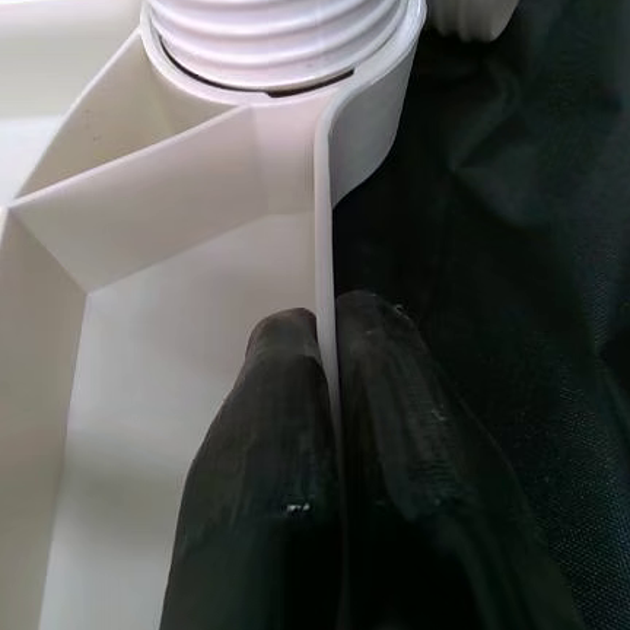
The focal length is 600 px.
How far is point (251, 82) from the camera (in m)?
0.115
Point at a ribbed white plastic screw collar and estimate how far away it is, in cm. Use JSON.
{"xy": [254, 10], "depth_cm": 9.6}
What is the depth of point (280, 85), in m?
0.114
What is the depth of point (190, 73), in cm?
12.1
